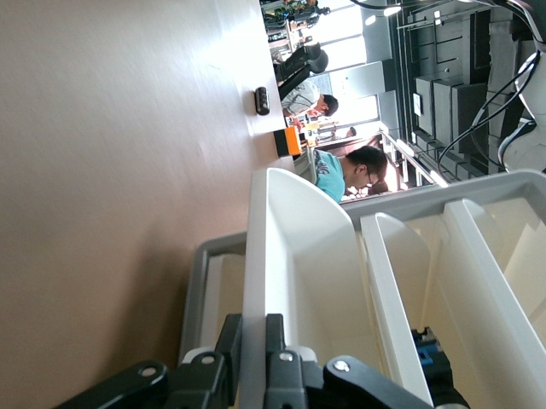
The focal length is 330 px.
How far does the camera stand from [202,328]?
0.809 ft

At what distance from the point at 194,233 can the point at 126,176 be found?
0.099 meters

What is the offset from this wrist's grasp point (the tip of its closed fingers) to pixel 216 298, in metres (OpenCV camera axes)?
(-0.037, 0.009, 0.098)

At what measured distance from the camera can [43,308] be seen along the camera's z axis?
139mm

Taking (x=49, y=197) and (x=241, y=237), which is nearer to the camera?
(x=49, y=197)

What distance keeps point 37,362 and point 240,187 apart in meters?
0.376

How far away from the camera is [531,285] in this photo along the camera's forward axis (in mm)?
280

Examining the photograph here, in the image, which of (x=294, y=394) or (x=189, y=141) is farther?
(x=189, y=141)

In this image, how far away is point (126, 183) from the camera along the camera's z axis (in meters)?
0.214

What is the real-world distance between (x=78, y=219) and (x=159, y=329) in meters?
0.094

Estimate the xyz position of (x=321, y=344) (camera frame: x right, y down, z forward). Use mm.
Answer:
(42, 126, 304)

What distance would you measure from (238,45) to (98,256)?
24.53 inches

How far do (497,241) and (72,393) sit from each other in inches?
12.84

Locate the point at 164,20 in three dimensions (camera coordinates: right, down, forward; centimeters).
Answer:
(-10.9, -18.5, 32.1)

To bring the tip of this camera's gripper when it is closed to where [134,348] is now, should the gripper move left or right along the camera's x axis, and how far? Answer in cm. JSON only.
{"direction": "left", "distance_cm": 7.2}

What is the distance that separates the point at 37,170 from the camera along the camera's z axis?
14.9 centimetres

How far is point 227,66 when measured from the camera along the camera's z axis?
0.553 m

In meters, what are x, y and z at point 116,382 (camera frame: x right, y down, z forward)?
(-0.050, 0.055, 0.103)

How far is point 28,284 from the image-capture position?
5.31 inches

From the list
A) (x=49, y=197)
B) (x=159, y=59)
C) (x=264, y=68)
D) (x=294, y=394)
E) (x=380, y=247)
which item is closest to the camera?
(x=294, y=394)

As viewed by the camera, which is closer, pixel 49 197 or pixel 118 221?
pixel 49 197

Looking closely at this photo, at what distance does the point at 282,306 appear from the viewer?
0.223 metres

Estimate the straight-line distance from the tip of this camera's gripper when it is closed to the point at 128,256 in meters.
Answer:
0.094

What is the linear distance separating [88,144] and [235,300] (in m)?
0.162

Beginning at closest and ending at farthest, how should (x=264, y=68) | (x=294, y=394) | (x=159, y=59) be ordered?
(x=294, y=394), (x=159, y=59), (x=264, y=68)

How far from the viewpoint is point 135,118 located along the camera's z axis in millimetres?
238

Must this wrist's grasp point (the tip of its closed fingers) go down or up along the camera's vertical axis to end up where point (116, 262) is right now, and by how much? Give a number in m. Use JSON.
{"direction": "up", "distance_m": 0.031}
